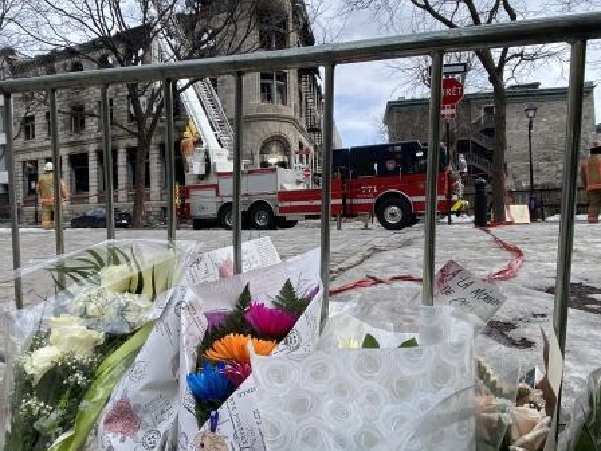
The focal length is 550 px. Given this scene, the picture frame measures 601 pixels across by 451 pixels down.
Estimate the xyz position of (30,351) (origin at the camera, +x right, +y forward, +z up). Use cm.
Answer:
(-57, 113, -26)

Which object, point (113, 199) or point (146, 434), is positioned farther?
point (113, 199)

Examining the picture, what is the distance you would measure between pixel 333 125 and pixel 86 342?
80cm

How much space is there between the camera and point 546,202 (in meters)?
27.1

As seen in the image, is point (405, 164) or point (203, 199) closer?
point (405, 164)

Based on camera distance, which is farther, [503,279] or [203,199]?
[203,199]

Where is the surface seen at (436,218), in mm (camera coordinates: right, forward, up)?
(317, 1296, 16)

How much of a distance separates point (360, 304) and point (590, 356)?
1789 mm

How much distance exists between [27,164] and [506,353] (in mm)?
34225

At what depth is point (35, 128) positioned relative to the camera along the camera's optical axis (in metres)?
29.9

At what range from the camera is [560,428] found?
96 cm

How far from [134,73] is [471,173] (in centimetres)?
4274

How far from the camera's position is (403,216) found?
13437mm

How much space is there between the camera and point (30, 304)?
5.66 ft

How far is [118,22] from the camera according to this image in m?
15.4

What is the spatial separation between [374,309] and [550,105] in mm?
50256

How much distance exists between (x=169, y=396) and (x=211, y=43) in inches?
650

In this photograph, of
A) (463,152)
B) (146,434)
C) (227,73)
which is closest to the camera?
(146,434)

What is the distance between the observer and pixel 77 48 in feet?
54.4

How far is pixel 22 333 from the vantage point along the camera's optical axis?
3.73 feet

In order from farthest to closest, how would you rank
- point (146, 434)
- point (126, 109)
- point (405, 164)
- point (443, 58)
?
point (126, 109) → point (405, 164) → point (443, 58) → point (146, 434)

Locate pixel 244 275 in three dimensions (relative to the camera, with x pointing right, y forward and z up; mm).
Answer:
(-119, 1160, -108)

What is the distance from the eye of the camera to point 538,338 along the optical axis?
2.66m
